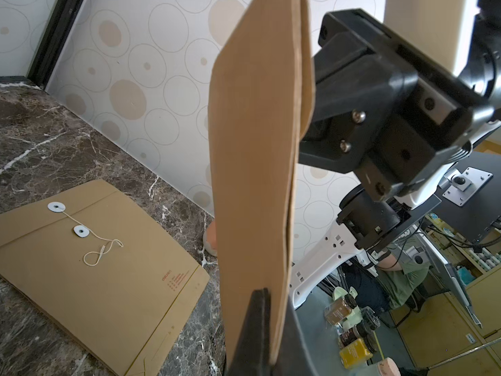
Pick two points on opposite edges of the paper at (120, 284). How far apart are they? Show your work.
True size ≈ 33.3 cm
Edge pixels: (27, 205), (178, 334)
Apparent size = √((178 − 27)² + (334 − 205)²) = 199 px
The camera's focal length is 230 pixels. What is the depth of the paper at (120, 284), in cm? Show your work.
Depth = focal length × true size / apparent size = 230 × 33.3 / 199 = 38.5 cm
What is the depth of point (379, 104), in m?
0.112
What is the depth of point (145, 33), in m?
0.608
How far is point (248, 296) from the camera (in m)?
0.088
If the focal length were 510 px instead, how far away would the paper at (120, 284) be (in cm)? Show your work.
Depth = focal length × true size / apparent size = 510 × 33.3 / 199 = 85.3 cm
